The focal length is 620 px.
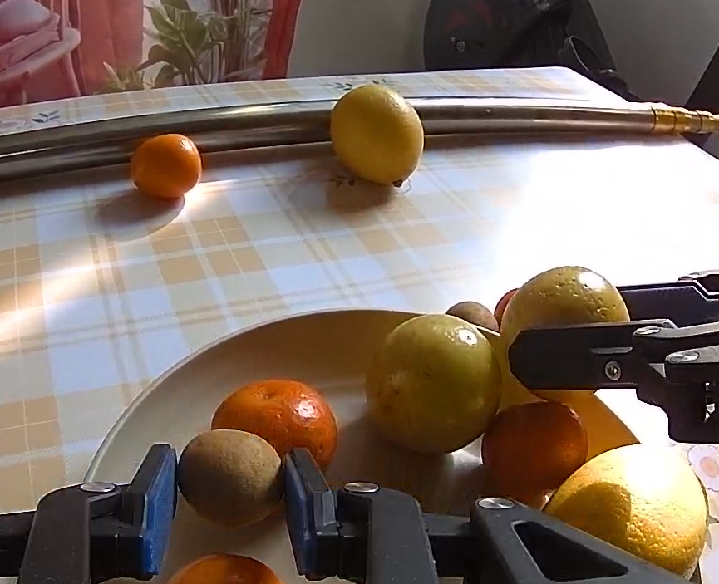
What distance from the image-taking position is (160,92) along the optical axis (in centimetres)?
45.8

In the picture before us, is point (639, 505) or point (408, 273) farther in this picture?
point (408, 273)

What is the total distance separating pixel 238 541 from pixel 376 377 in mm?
69

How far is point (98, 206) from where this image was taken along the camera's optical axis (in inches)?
12.27

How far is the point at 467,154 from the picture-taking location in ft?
1.422

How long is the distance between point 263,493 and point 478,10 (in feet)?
4.543

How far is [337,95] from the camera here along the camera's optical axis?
0.490 metres

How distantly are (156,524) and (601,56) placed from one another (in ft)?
3.863

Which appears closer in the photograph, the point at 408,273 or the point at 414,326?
the point at 414,326

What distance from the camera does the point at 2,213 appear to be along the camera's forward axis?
295 mm

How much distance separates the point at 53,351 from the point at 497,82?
0.512m

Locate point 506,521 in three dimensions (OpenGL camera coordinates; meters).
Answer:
(0.025, -0.036, -0.093)

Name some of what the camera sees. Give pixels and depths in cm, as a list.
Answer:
- brown kiwi [230,476]: 13.9 cm
- loose mandarin [165,164]: 31.1 cm
- lemon [377,134]: 34.9 cm
- cream plate [155,408]: 18.6 cm

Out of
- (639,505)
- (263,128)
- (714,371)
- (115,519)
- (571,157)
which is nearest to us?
(115,519)

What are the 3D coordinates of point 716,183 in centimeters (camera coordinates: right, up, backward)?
(33.7, 10.0, -50.4)

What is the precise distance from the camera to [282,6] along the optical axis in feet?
3.284

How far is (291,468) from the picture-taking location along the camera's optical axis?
0.134 metres

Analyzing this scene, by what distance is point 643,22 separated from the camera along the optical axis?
47.40 inches
